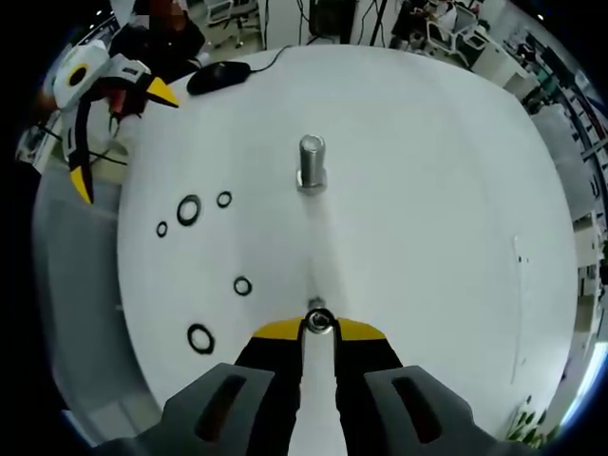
Give me the direct distance from point 342,104 to the small upright bolt near 317,322. Answer in cm. Roughly 26 cm
Camera-wise, the small upright bolt near 317,322 or point 356,101, which is closer? The small upright bolt near 317,322
What's the z-distance of point 344,186 from the camera, in cm? Roughly 20 cm
At what distance from the camera does point 298,269 appear, in cm? Roughly 18 cm
What is the true 3D distance from point 157,341 to point 298,269, in cm? Roughly 20 cm
Please report the distance between the lens and point 157,341. Answer in cm. Roughly 16 cm
How far is point 392,234 from me, looking through this camera, in cm? Roughly 19 cm
